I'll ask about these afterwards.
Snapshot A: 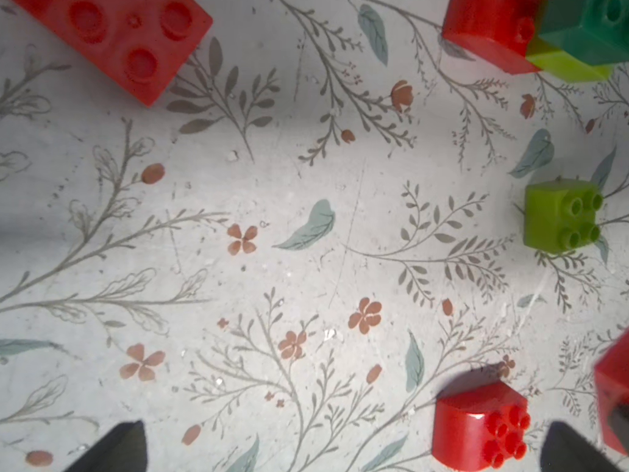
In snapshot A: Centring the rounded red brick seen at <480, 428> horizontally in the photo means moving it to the left.
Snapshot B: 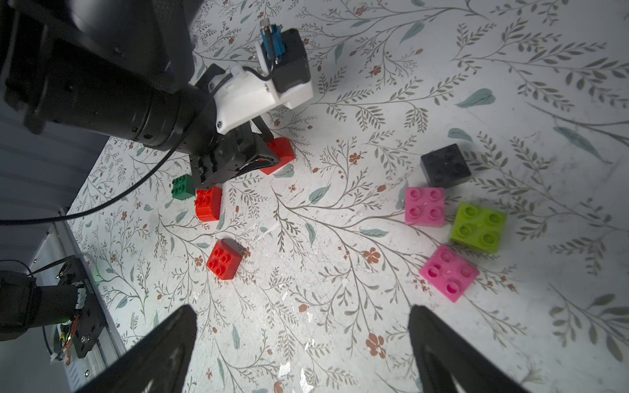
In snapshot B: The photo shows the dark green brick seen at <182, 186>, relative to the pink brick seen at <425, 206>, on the left.
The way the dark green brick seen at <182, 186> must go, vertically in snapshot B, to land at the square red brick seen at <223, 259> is down.
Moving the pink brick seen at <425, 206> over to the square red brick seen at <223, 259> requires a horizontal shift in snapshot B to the left.
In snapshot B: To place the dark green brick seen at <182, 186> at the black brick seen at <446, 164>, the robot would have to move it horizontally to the right in the image.
